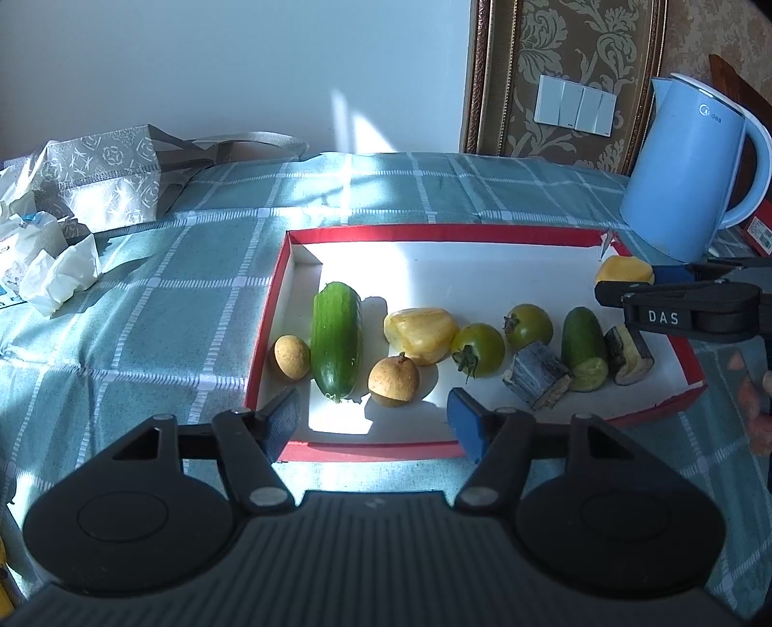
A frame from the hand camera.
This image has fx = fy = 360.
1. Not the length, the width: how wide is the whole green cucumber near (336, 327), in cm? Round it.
about 3cm
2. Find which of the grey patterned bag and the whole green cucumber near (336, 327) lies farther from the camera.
the grey patterned bag
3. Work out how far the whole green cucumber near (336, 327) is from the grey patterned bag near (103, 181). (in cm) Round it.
about 37cm
